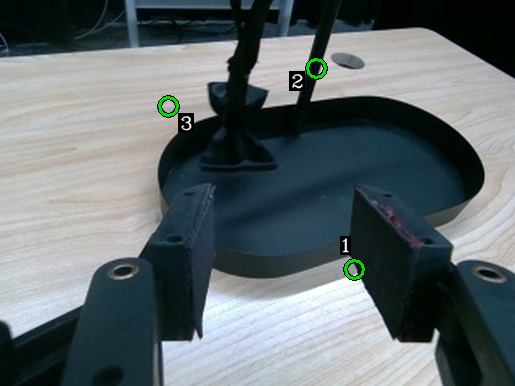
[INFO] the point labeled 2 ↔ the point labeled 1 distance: 169 mm
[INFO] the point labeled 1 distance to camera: 259 mm
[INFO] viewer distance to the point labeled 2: 299 mm
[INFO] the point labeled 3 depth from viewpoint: 362 mm
